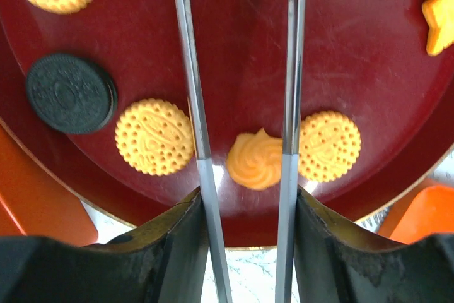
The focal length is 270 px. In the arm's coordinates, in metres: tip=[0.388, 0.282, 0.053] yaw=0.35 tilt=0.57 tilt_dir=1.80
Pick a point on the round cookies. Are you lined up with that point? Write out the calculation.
Round cookies: pixel (154, 136)
Spot straight below the gripper: (247, 168)
Gap right in the image ≈ -0.057 m
Gap up in the image ≈ 0.023 m
Image right, in the arm's axes = (cos(yaw), sin(yaw)) = (cos(0.35), sin(0.35)) = (0.939, 0.343)
Image up, in the arm's axes = (-sin(yaw), cos(yaw)) = (-0.343, 0.939)
Move = gap right · image right + gap up · image up = -0.057 · (0.939, 0.343) + 0.023 · (-0.343, 0.939) = (-0.061, 0.002) m
New position = tip + move = (0.388, 0.282) + (-0.061, 0.002) = (0.327, 0.284) m
Distance to move = √((-0.061)² + 0.002²) = 0.061 m
Lined up (within 0.02 m)? 0.061 ≥ 0.02, so no
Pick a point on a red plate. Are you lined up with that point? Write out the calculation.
Red plate: pixel (372, 70)
Spot straight below the gripper: (247, 168)
Gap right in the image ≈ 0.083 m
Gap up in the image ≈ 0.061 m
Image right, in the arm's axes = (cos(yaw), sin(yaw)) = (cos(0.35), sin(0.35)) = (0.939, 0.343)
Image up, in the arm's axes = (-sin(yaw), cos(yaw)) = (-0.343, 0.939)
Move = gap right · image right + gap up · image up = 0.083 · (0.939, 0.343) + 0.061 · (-0.343, 0.939) = (0.057, 0.086) m
New position = tip + move = (0.388, 0.282) + (0.057, 0.086) = (0.445, 0.368) m
Distance to move = √(0.057² + 0.086²) = 0.103 m
Lined up (within 0.02 m)? 0.103 ≥ 0.02, so no
